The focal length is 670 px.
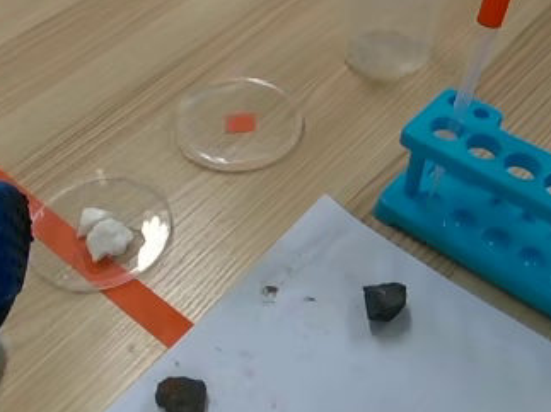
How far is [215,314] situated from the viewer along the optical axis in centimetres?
37.3

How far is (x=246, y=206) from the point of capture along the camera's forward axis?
0.428 m

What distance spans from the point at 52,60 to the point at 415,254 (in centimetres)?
32.9

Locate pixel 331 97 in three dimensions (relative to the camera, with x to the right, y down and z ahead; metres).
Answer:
(0.041, -0.079, 0.496)

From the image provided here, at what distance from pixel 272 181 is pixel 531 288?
170 millimetres

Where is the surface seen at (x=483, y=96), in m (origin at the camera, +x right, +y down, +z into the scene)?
(0.150, -0.080, 0.494)

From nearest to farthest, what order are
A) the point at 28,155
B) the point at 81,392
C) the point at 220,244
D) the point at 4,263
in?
the point at 4,263 < the point at 81,392 < the point at 220,244 < the point at 28,155

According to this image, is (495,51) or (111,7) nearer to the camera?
(495,51)

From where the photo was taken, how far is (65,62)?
531 mm

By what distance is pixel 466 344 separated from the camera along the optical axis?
360 mm

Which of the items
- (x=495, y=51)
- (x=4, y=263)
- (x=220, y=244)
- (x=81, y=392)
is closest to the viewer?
(x=4, y=263)

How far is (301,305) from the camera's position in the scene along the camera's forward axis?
1.236 ft

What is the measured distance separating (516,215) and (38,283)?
11.18 inches

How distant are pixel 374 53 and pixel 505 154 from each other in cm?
17.2

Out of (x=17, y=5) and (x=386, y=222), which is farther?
(x=17, y=5)

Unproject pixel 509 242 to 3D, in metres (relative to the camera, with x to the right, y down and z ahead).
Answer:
(0.133, 0.021, 0.389)

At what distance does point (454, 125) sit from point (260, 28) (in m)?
0.239

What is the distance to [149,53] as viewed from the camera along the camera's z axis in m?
0.536

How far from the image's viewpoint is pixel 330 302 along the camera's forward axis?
1.241 ft

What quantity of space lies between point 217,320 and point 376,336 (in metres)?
0.087

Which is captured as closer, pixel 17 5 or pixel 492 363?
pixel 492 363

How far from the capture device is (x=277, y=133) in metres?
0.470

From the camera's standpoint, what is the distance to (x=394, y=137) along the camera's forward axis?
0.468 m
